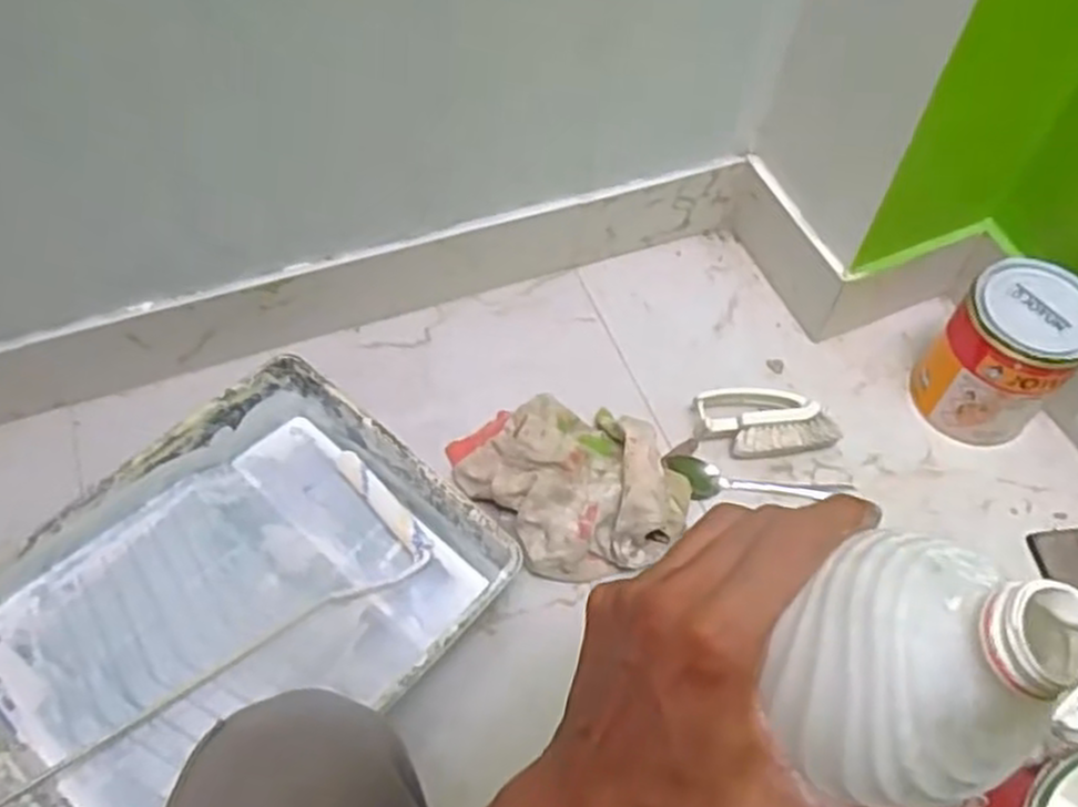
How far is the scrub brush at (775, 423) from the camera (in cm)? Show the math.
Edge pixels: (695, 428), (840, 428)
Physical span across the view ≈ 13.1 cm
Apparent span = 840 − 695 = 145 px
Focal length ≈ 880 px
Distance from the camera = focal length × physical span / apparent span = 880 × 13.1 / 145 = 79.5 cm
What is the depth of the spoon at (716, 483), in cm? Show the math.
Edge pixels: (666, 457), (855, 492)
Physical span across the view ≈ 16.9 cm
Apparent span = √((855 − 666)² + (492 − 457)²) = 192 px
Distance from the camera = focal length × physical span / apparent span = 880 × 16.9 / 192 = 77.5 cm
